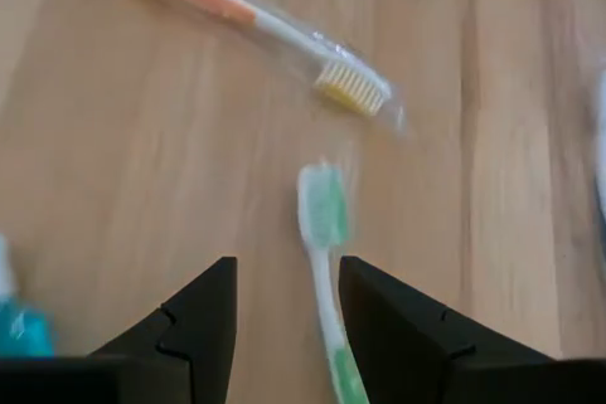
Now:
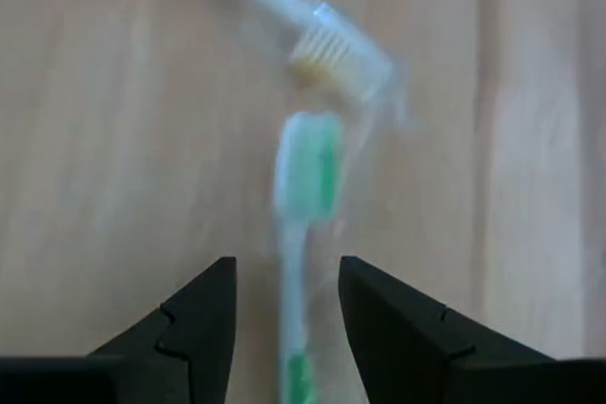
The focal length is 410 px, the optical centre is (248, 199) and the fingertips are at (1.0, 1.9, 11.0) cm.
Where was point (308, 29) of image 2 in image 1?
[326, 64]
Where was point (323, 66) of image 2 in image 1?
[338, 91]
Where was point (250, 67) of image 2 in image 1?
[284, 92]
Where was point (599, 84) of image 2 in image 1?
[563, 103]
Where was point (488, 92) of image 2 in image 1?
[470, 112]
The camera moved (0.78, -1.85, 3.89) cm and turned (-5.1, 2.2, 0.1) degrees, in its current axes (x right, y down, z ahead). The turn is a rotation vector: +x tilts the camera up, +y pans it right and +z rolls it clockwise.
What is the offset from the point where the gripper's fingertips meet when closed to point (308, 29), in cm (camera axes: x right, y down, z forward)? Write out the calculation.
Same point in image 1: (326, 64)
Lens distortion: small
With the camera's turn undone = (326, 64) rotated by (5.1, -2.2, -0.1) degrees = (312, 23)
Disparity in y = 23 − 29 = -6 px, too small to triangulate
Estimated depth ≈ 13.3 cm
Right of the camera = (x − centre x) × depth / focal length = (308 − 248) × 13.3 / 410 = 1.9 cm
Down from the camera = (y − centre y) × depth / focal length = (29 − 199) × 13.3 / 410 = -5.5 cm
Offset = (right, down, depth) − fingertips = (1.9, -5.5, 13.3) − (1.0, 1.9, 11.0) = (0.9, -7.4, 2.3) cm
Is that point where the fingertips would close? no
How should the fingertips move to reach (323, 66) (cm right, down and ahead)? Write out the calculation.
Same point in image 1: (338, 91)
Lens distortion: small
With the camera's turn undone = (338, 91) rotated by (5.1, -2.2, -0.1) degrees = (324, 52)
Disparity in y = 52 − 66 = -14 px
Pixels from centre = 52 − 199 = -147 px
Depth = (focal length × move down − pixels from centre × move ahead) / disparity = (410 × (-1.85) − (-147) × 3.89) / (-14) = (-758.5 − (-571.83)) / (-14) = -186.67 / (-14) = 13.3 cm
Right of the camera = (x − centre x) × depth / focal length = (323 − 248) × 13.3 / 410 = 2.4 cm
Down from the camera = (y − centre y) × depth / focal length = (66 − 199) × 13.3 / 410 = -4.3 cm
Offset = (right, down, depth) − fingertips = (2.4, -4.3, 13.3) − (1.0, 1.9, 11.0) = (1.4, -6.2, 2.3) cm
Is that point where the fingertips would close? no
